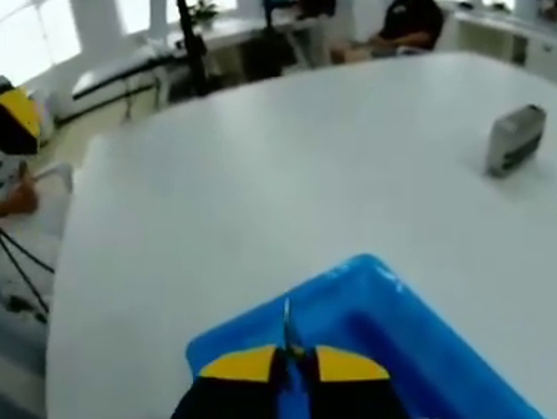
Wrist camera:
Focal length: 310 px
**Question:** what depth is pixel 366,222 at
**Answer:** Approximately 284 millimetres.

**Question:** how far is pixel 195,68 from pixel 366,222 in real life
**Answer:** 707 millimetres or so.

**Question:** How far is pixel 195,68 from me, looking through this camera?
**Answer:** I'd estimate 778 millimetres.

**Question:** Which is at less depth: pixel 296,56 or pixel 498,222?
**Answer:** Pixel 498,222 is closer.

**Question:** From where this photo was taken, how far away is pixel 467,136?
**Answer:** Roughly 385 millimetres from the viewpoint.

